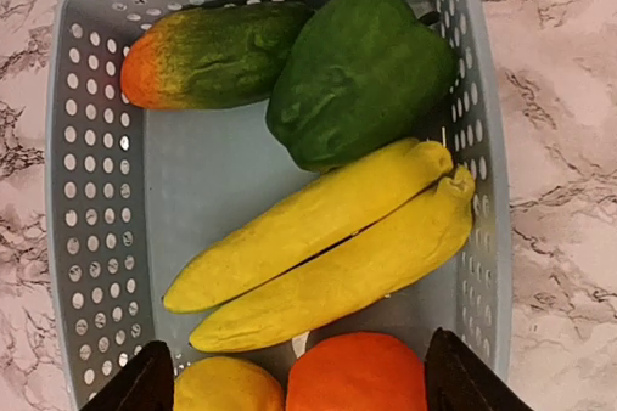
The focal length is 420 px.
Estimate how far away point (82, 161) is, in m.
0.211
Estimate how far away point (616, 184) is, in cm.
19.4
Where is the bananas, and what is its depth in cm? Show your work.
Location: (325, 245)
Edge pixels: (289, 197), (319, 252)
Size in the image = √((319 − 289)² + (252 − 197)²) = 63 px
Actual size ≈ 3.2 cm
Distance from the camera = focal length × actual size ÷ size in the image = 420 × 3.2 ÷ 63 = 21.3 cm
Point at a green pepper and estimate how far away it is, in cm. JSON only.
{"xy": [362, 86], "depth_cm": 17.0}
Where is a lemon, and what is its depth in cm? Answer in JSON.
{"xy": [228, 405], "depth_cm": 17.6}
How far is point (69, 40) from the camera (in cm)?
20.6
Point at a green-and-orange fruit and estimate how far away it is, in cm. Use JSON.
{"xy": [216, 56], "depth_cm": 20.3}
